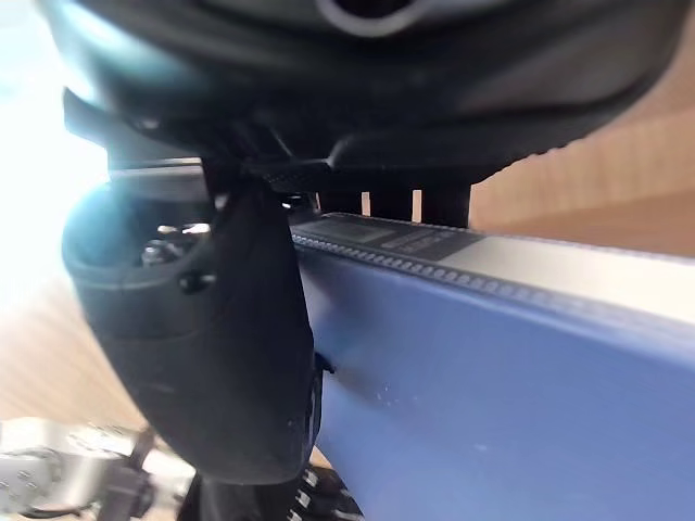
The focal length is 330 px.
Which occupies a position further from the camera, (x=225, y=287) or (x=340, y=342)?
(x=340, y=342)

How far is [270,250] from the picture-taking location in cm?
6.3

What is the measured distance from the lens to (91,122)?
1.94 inches

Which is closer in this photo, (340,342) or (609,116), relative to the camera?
(609,116)

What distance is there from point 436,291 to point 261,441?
0.164 feet

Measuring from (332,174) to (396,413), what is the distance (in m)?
0.062

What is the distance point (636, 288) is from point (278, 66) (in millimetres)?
61

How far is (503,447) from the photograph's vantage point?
66 millimetres

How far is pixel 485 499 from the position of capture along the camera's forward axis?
76mm

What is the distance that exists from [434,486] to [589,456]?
51mm

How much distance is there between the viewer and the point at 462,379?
0.064 m

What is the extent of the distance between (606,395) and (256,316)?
2.19 inches

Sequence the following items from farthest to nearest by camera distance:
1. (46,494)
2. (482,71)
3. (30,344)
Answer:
1. (30,344)
2. (46,494)
3. (482,71)

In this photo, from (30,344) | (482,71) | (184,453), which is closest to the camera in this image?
(482,71)

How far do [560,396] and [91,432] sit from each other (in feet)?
1.235

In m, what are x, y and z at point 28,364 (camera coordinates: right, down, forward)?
(-0.428, 0.132, 0.422)

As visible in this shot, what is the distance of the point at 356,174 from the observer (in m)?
0.085

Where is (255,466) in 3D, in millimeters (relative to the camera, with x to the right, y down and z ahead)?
(-23, 47, 76)

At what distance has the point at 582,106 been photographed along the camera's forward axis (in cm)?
5.3

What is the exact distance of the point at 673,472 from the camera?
4.3 centimetres

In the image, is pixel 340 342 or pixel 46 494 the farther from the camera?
pixel 46 494

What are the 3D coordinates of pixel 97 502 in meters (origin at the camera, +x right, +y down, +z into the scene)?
(-0.208, 0.193, 0.259)

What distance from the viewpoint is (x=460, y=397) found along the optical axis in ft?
0.219
